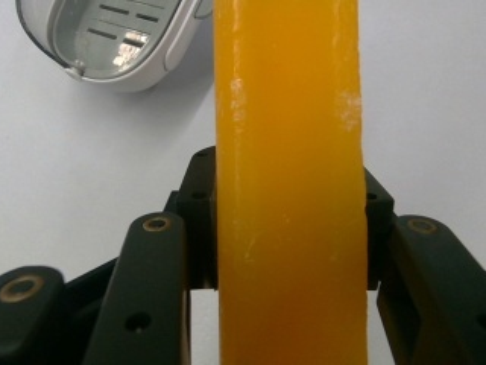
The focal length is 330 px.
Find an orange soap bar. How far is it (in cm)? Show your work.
Pixel: (292, 234)
Edges: (217, 183), (363, 181)
Size in pixels = √((363 − 217)² + (183 − 181)²) = 146 px
Actual size ≈ 3.3 cm
Distance from the camera = focal length × actual size / size in pixels = 330 × 3.3 / 146 = 7.5 cm
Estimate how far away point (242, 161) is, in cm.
7.3
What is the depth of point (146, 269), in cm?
6.2
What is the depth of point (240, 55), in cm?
7.4
